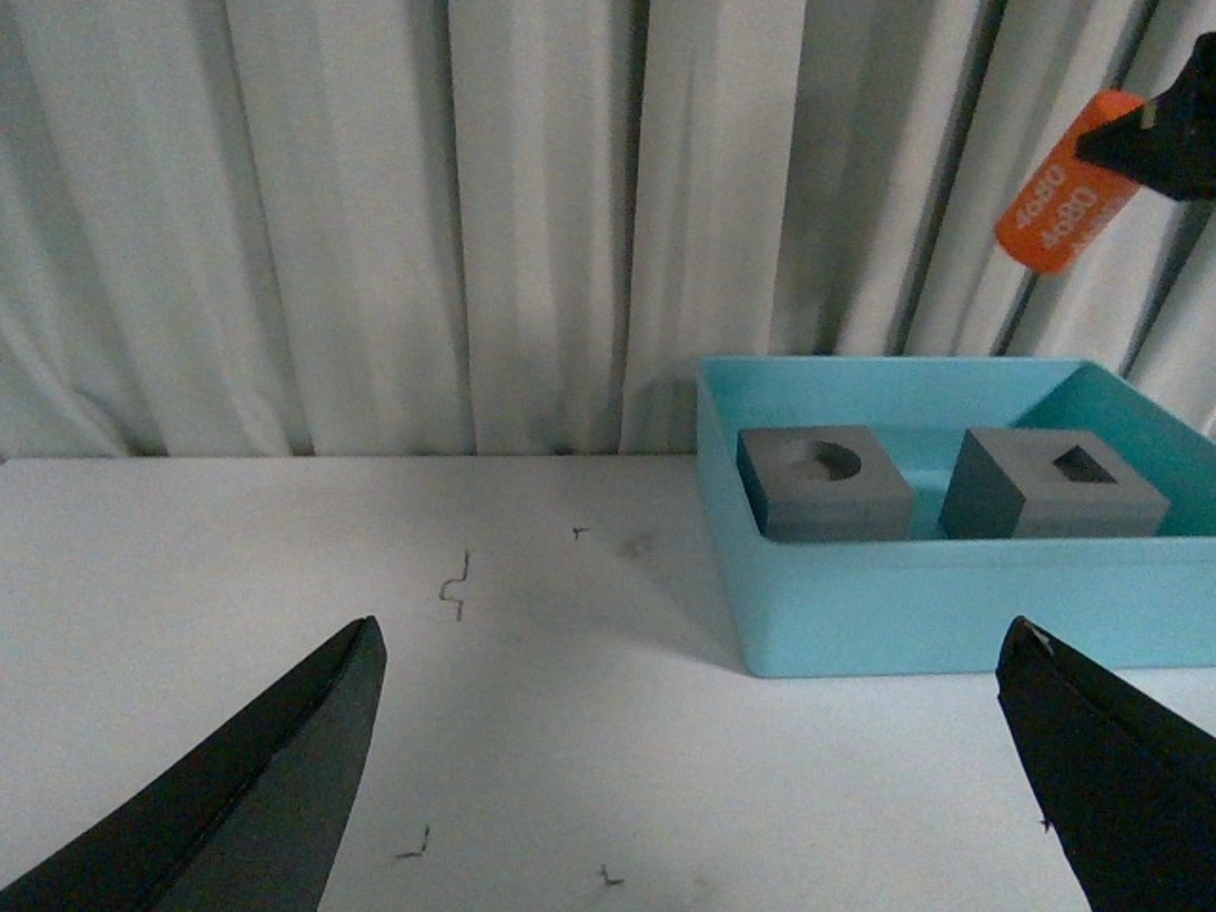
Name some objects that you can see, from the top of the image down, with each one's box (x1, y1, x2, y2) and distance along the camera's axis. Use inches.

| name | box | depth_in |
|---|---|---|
| gray block | [737, 426, 916, 542] | 18.0 |
| gray block | [940, 428, 1168, 538] | 18.4 |

